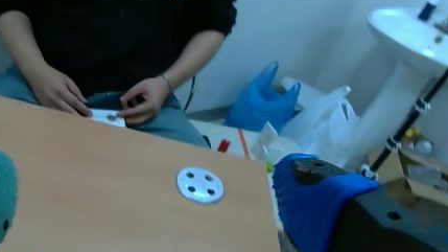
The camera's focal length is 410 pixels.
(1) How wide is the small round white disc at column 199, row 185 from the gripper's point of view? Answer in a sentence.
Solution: The real-world width of the small round white disc at column 199, row 185 is close to 73 millimetres.
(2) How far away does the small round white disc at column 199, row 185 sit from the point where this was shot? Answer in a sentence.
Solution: The distance between the lens and the small round white disc at column 199, row 185 is 608 millimetres.
